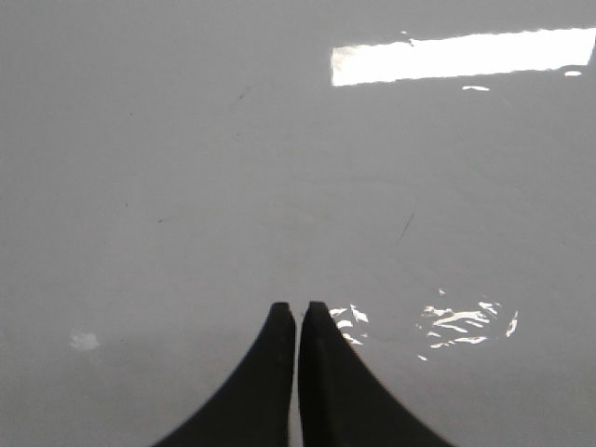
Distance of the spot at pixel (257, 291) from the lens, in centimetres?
~19.8 cm
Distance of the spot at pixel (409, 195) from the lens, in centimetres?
~20.9 cm
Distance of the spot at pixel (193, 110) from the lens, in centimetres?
~21.8 cm
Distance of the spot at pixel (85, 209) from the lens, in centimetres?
~20.5 cm
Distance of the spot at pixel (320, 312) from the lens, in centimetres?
~10.5 cm
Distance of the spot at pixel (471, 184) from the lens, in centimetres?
~21.0 cm
